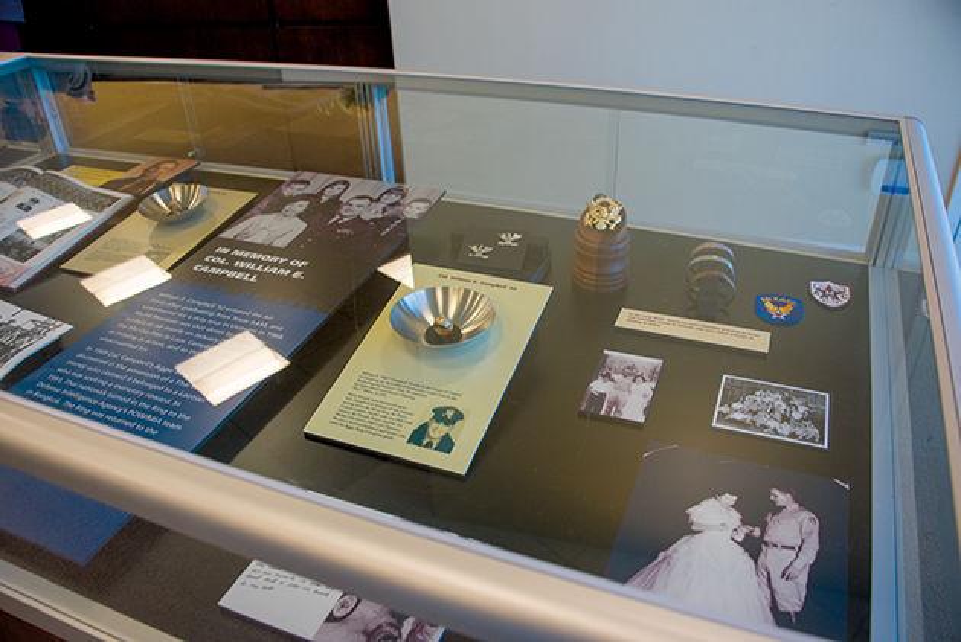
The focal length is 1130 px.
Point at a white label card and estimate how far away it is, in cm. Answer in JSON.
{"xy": [694, 330], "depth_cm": 143.3}
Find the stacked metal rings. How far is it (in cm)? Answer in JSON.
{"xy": [711, 276], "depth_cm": 148.9}
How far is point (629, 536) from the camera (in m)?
1.135
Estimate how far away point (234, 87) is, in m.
2.044
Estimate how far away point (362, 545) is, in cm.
88.9
